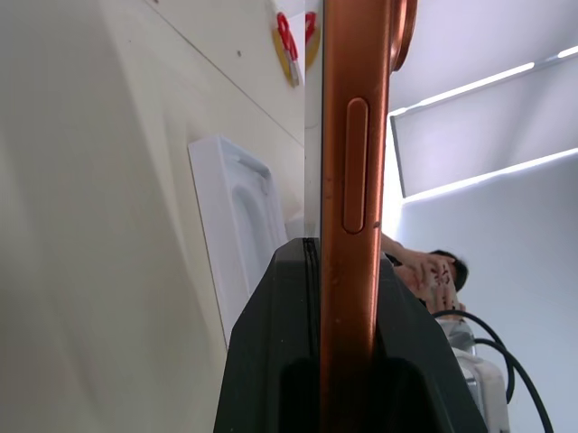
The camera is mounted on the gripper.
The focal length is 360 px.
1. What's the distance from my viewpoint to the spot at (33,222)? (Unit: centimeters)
about 11.2 cm
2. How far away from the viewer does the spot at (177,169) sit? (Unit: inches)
about 8.0 in
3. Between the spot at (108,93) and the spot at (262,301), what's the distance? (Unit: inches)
about 5.7 in
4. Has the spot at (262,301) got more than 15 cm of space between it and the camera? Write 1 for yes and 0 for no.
0
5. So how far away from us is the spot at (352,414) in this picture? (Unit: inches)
about 2.4 in
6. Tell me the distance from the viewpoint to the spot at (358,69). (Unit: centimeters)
about 5.7 cm
